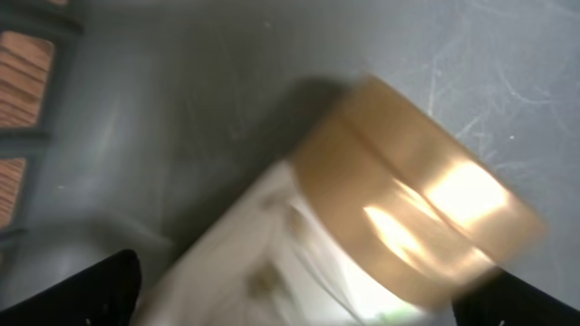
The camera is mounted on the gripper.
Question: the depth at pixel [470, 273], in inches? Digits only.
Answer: 2.8

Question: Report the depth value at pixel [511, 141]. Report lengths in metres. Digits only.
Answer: 0.092

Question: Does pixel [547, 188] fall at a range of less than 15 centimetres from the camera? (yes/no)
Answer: yes

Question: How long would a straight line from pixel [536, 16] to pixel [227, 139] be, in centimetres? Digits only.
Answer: 10.4

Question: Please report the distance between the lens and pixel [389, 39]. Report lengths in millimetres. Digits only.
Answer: 92

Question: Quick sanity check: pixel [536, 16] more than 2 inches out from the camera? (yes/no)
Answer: yes

